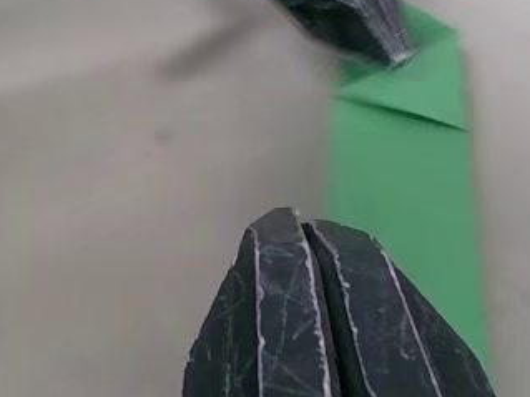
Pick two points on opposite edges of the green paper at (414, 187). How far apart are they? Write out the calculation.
True span ≈ 3.7 cm
Edges: (330, 194), (472, 183)
Apparent span = √((472 − 330)² + (194 − 183)²) = 142 px
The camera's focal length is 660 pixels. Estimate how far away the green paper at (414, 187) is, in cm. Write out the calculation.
Distance = focal length × true span ÷ apparent span = 660 × 3.7 ÷ 142 = 17.2 cm
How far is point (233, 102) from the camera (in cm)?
20.0
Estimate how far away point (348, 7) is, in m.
0.179
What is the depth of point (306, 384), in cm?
6.1
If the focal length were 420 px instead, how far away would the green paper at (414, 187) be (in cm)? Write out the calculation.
Distance = focal length × true span ÷ apparent span = 420 × 3.7 ÷ 142 = 10.9 cm
